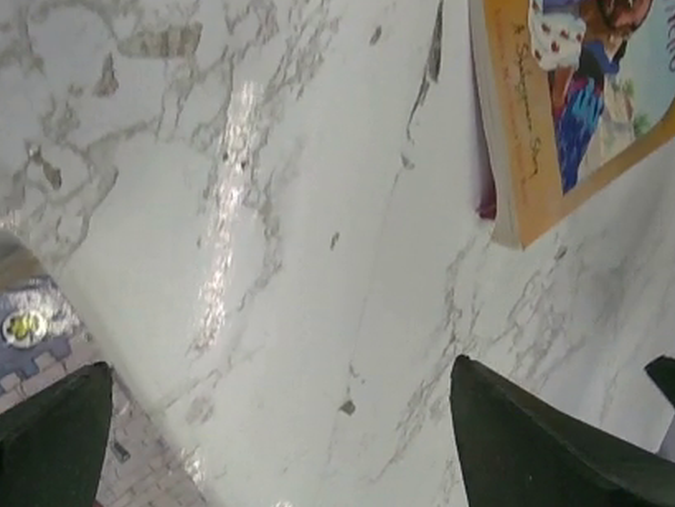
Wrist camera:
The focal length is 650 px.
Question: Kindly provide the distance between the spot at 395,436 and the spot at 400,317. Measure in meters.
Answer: 0.08 meters

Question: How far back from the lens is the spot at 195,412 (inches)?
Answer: 10 inches

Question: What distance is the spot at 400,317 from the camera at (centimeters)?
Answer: 31 centimeters

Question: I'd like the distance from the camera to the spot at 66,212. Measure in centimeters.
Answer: 19 centimeters

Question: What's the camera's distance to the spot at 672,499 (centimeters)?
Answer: 7 centimeters

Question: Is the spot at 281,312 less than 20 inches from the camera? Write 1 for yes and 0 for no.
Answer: 1

